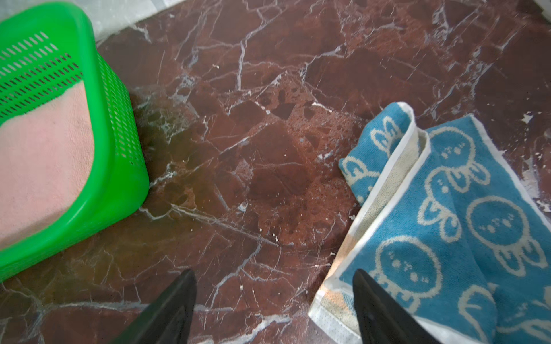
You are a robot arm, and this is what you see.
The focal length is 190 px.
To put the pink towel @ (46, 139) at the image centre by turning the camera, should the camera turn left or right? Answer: left
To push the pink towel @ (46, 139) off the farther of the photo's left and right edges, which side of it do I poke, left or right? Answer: left
